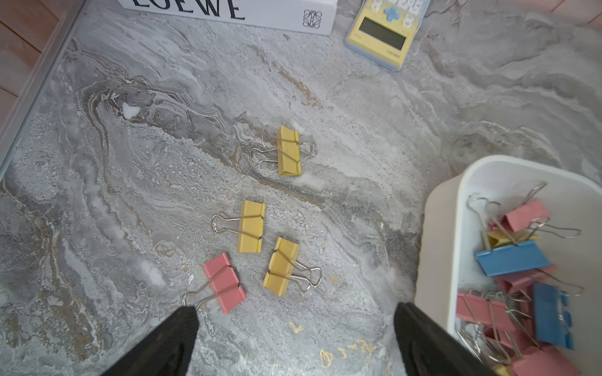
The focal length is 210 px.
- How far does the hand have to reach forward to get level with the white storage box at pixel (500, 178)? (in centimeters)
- approximately 13.7 cm
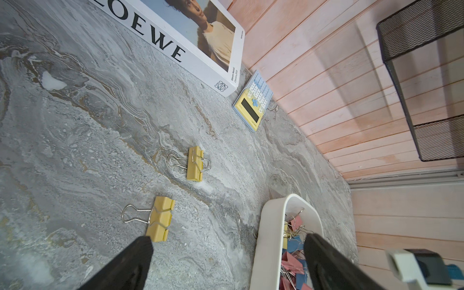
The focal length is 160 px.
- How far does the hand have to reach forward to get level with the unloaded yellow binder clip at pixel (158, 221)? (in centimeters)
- approximately 7.8 cm
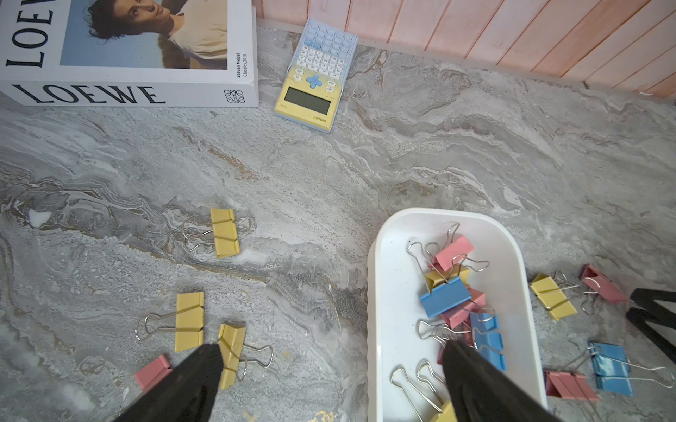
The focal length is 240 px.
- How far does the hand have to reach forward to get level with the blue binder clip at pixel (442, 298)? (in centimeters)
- approximately 13.5 cm
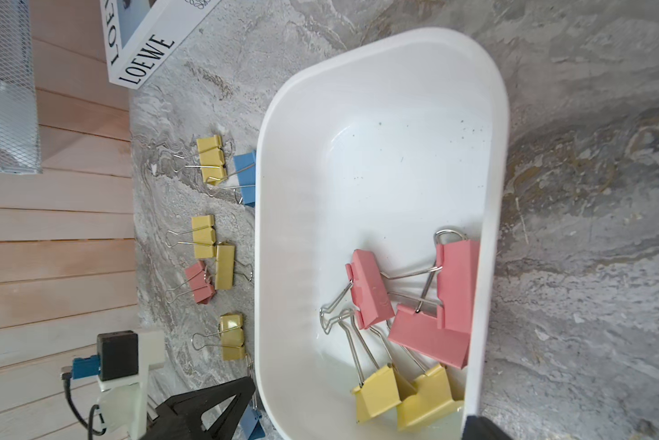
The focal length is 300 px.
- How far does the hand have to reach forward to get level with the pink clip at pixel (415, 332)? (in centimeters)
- approximately 10.1 cm
